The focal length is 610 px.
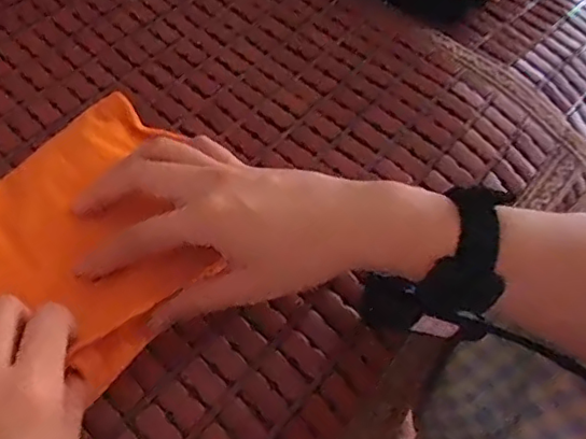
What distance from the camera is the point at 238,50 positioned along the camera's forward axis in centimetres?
51.5

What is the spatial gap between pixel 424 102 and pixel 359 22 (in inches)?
4.07

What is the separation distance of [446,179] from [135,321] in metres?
0.260

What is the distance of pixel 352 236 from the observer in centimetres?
32.7

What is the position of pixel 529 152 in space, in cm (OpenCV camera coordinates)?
(18.6, -5.7, 51.6)

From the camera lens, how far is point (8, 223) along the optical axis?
357 mm

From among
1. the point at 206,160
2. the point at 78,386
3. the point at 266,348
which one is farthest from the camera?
the point at 266,348

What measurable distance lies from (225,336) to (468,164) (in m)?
0.232

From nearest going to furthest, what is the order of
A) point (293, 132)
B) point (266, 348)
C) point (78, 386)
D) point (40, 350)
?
point (40, 350) → point (78, 386) → point (266, 348) → point (293, 132)

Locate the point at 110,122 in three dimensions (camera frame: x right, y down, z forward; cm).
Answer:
(-12.8, -6.8, 40.7)

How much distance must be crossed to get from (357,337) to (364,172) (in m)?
0.124

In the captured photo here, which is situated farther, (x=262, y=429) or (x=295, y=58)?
(x=295, y=58)

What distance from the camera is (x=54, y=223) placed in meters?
0.357

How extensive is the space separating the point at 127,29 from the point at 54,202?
0.682 feet

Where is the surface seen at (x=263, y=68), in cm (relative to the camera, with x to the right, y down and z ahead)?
(-2.7, -12.9, 50.7)

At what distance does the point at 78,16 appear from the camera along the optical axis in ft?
1.638

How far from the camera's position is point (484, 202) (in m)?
0.345

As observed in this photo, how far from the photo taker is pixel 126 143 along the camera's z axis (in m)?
0.399

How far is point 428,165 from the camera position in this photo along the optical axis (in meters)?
0.476

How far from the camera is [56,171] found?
37.8cm

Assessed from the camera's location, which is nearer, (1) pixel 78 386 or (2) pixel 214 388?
(1) pixel 78 386

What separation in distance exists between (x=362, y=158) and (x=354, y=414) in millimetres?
183

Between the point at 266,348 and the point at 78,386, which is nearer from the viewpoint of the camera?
the point at 78,386
